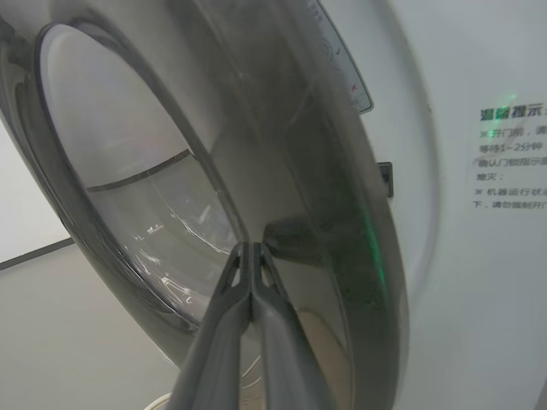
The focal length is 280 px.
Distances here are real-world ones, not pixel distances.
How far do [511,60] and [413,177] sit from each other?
0.195ft

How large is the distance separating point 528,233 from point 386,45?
0.100m

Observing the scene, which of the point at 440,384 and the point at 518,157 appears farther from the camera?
the point at 440,384

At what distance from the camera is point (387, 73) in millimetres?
129

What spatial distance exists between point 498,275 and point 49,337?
1103 millimetres

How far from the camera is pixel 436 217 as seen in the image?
0.145 m

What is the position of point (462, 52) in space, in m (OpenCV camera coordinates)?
(0.070, -0.056, 0.107)

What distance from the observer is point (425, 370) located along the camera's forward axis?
0.193m

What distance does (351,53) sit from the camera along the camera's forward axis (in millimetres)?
133

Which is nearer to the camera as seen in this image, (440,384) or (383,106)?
(383,106)

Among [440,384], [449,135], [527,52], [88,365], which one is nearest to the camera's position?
[527,52]

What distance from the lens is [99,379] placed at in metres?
0.615

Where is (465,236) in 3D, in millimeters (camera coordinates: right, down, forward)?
(90, 15, 139)

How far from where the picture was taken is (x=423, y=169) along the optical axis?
14.0 cm

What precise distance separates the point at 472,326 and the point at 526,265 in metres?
0.048

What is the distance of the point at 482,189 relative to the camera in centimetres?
12.6

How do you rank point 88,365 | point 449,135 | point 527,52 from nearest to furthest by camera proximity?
1. point 527,52
2. point 449,135
3. point 88,365

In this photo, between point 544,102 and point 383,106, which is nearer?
point 544,102

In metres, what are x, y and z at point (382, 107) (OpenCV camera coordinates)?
(0.053, -0.047, 0.140)

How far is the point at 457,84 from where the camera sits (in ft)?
0.370

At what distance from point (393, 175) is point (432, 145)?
0.028 m

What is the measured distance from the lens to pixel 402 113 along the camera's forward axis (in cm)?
13.4
